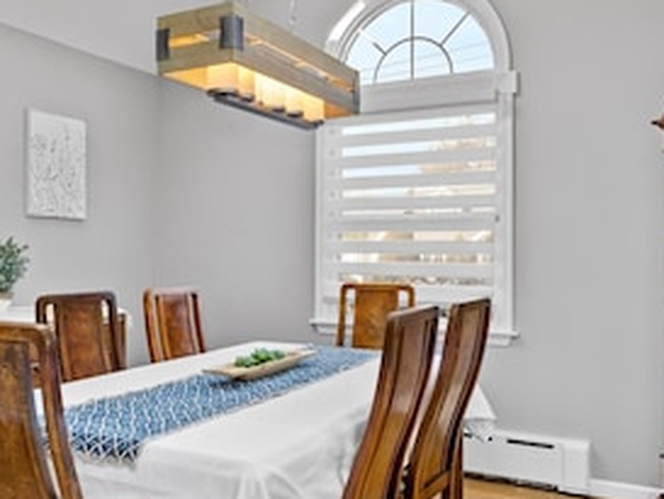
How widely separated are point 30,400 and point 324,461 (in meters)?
0.77

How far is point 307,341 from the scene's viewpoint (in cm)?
473

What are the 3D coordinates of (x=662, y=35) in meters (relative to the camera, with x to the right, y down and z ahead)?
(1.53, -0.99, 3.90)

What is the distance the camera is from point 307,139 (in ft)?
15.5

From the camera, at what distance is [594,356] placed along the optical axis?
399cm

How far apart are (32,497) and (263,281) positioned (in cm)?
329

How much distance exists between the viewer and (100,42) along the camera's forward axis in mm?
4617

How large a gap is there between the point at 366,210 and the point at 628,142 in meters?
1.40

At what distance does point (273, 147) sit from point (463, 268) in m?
1.39

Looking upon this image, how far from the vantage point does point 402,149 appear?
4.49 metres

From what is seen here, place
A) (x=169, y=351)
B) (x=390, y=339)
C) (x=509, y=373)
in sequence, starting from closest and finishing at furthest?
(x=390, y=339)
(x=169, y=351)
(x=509, y=373)

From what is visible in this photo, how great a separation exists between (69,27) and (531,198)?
2662 millimetres

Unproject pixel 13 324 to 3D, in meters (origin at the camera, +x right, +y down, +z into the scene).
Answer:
(-0.65, 0.15, 1.55)

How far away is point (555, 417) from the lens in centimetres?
408

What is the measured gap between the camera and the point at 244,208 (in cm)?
495

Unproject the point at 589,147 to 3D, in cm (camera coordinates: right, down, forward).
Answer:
(125, -49, 403)

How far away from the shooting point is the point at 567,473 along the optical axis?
13.0 feet

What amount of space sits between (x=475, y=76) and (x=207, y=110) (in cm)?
174

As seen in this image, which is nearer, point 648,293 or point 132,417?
point 132,417

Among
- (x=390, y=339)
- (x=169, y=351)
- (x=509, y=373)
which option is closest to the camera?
(x=390, y=339)

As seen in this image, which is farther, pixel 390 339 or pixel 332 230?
pixel 332 230

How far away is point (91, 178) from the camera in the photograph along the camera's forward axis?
468 centimetres
